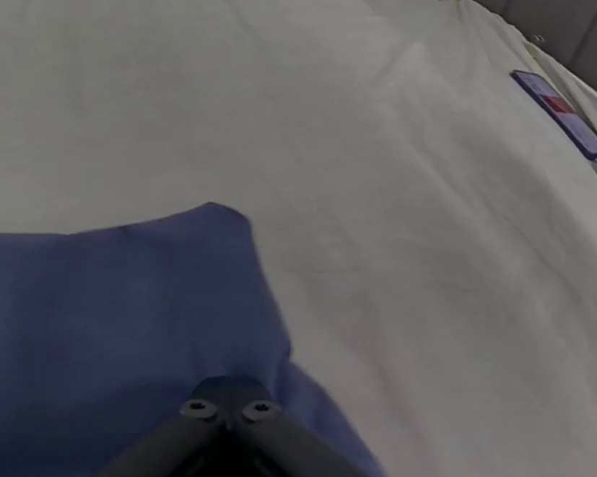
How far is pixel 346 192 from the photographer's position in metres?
0.230

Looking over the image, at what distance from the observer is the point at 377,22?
0.439 meters

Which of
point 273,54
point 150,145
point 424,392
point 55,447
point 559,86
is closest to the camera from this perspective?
point 55,447

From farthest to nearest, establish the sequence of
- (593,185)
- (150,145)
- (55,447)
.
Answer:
(593,185)
(150,145)
(55,447)

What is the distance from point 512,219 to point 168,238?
235 millimetres

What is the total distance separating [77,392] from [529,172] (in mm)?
363

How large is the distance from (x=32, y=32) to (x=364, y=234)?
27.7 cm

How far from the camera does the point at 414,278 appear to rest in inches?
8.11

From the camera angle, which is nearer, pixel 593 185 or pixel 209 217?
pixel 209 217

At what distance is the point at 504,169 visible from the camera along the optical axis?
31.3cm

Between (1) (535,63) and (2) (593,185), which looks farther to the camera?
(1) (535,63)

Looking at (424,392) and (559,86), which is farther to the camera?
(559,86)

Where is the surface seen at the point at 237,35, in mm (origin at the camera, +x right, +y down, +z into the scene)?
(-48, -172, 315)

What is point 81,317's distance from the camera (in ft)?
0.414

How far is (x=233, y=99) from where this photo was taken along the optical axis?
0.252 meters

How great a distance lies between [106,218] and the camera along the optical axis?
0.166m

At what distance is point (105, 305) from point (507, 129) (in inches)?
15.13

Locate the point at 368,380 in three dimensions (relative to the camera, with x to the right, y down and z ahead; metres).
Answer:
(0.030, 0.058, 0.163)

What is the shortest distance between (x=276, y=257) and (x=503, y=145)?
26.6 centimetres

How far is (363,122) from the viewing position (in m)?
0.284

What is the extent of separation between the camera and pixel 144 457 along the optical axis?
7.1 cm

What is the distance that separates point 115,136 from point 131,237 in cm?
7.6

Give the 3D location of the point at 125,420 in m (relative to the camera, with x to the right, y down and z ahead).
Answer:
(-0.052, 0.059, 0.113)
